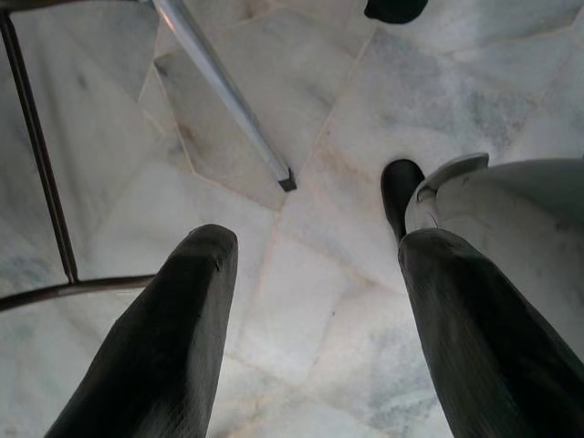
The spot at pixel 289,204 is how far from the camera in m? 0.616 m.
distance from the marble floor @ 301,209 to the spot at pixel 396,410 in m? 0.387 m.
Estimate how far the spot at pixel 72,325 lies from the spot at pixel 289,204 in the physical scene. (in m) 0.511 m.
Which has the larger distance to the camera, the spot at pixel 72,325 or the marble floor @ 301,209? The spot at pixel 72,325.
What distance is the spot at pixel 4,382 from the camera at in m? 0.809 m.
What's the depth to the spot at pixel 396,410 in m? 0.643 m.
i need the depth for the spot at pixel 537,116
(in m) 0.539 m.
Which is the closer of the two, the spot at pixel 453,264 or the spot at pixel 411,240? The spot at pixel 453,264.
